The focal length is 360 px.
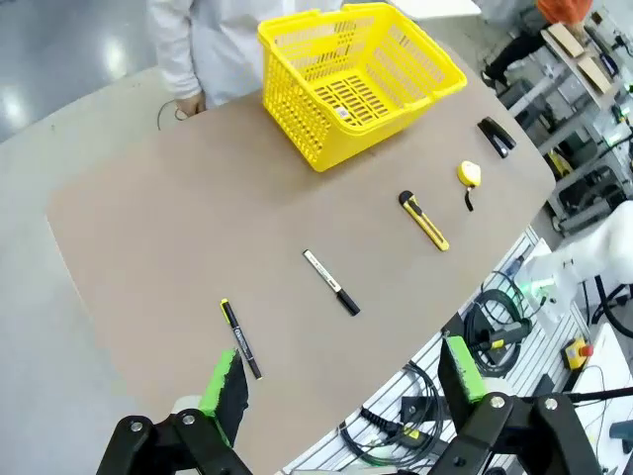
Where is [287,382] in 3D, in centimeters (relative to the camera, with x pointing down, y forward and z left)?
(21.8, 52.6, 4.4)

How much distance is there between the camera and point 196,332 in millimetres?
512

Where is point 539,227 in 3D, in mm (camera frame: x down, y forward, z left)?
(-103, 2155, -1557)

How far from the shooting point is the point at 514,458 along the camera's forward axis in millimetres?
738

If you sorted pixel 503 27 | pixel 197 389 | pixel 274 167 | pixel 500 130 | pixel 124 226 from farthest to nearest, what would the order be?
pixel 503 27
pixel 500 130
pixel 274 167
pixel 124 226
pixel 197 389

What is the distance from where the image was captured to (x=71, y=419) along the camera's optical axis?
1029 millimetres

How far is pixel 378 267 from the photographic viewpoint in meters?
0.64

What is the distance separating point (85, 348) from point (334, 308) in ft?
3.67

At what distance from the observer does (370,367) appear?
572mm

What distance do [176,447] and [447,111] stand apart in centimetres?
94.9

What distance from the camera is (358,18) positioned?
0.62 m

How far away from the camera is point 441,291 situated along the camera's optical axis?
26.07 inches

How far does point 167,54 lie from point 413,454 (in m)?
1.05

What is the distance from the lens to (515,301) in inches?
35.41

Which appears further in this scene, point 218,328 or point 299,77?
point 218,328

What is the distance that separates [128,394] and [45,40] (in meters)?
2.16

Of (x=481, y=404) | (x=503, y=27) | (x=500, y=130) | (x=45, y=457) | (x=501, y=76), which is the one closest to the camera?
(x=481, y=404)

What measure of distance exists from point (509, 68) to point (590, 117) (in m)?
1.46

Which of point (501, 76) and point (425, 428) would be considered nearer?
point (425, 428)

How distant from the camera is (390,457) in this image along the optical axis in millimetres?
643

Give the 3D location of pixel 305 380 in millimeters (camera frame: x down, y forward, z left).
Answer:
(217, 535, 16)

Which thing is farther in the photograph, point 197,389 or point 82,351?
point 82,351

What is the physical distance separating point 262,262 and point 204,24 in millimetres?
541
